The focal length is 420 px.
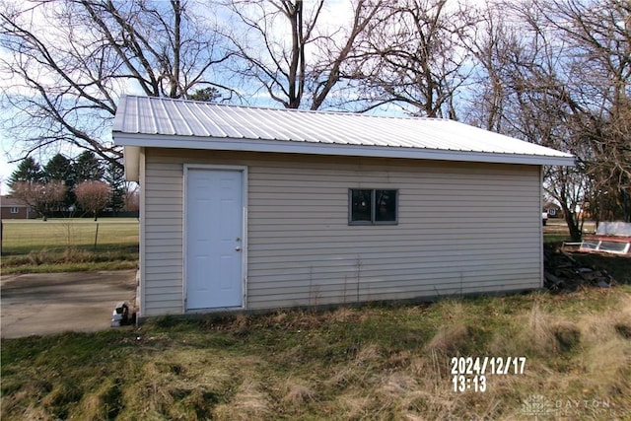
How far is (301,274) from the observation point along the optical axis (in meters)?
6.58

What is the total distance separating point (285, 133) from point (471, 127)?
18.7 ft

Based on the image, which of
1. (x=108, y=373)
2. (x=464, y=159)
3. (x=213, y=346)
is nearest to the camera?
(x=108, y=373)

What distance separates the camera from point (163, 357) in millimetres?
4355

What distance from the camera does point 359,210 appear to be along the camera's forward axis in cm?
694

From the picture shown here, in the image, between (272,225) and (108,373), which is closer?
(108,373)

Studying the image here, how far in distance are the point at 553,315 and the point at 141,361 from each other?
562 centimetres

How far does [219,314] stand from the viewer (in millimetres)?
6059

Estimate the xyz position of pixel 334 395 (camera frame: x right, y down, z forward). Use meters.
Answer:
(0.16, 1.58, 3.56)

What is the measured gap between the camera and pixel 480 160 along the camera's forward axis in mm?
7148

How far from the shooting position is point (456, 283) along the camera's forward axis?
7.50m

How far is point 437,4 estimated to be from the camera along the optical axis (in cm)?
1692

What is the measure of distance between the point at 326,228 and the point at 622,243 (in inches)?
402

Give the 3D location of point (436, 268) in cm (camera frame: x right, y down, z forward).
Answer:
(213, 103, 739)

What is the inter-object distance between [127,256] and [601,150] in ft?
47.5

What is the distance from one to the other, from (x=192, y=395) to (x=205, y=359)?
888 mm

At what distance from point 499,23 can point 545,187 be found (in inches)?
248

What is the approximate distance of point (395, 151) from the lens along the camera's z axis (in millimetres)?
6668

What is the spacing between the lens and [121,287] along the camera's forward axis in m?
8.48

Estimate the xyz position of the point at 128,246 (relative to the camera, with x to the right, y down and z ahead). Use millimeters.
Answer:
(-7433, 1451, 16656)

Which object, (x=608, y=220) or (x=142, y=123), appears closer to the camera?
(x=142, y=123)

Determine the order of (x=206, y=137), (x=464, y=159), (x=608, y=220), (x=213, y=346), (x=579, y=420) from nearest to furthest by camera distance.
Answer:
(x=579, y=420), (x=213, y=346), (x=206, y=137), (x=464, y=159), (x=608, y=220)
